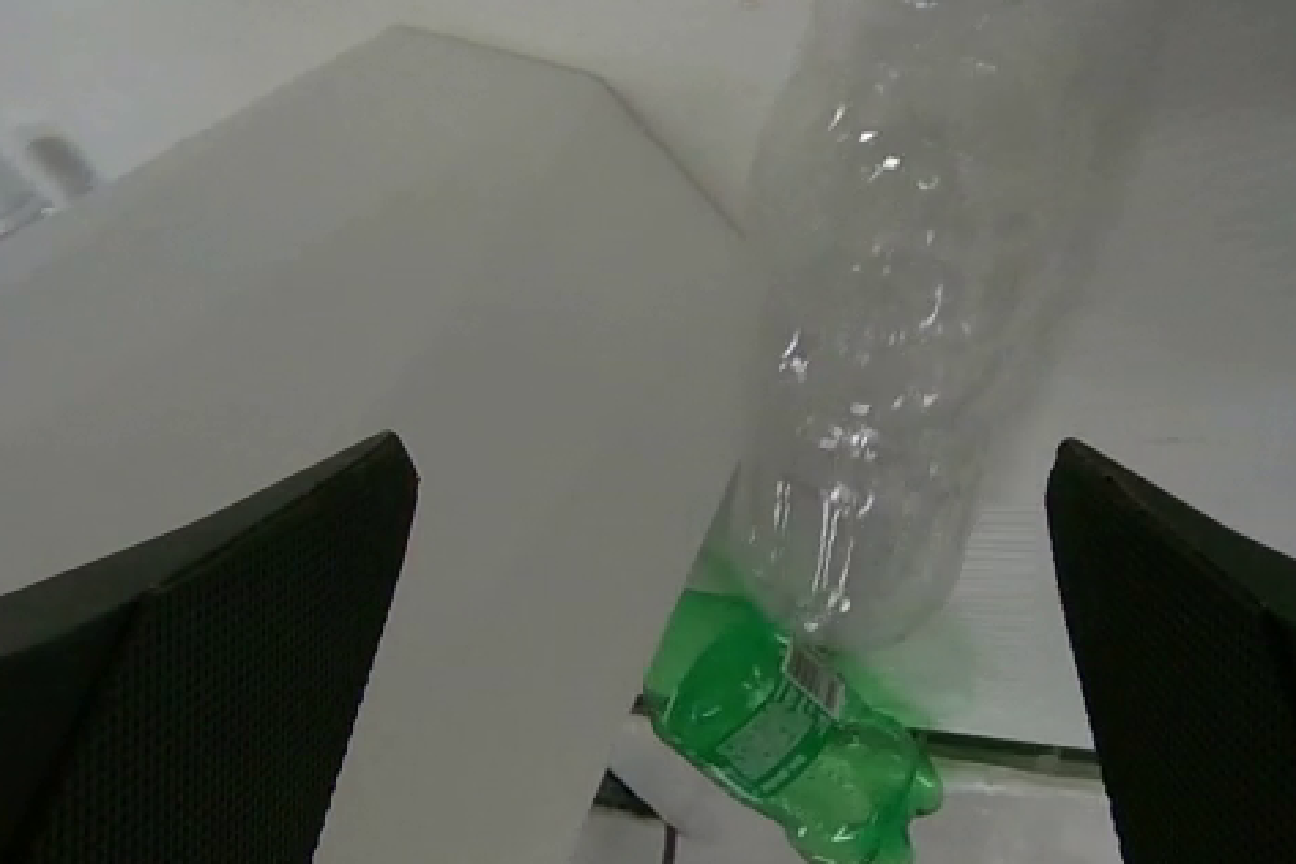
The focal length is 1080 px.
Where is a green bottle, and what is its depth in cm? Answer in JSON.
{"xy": [753, 706], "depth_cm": 37.1}
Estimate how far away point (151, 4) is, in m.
0.31
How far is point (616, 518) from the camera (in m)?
0.22
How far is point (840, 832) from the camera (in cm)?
39.4
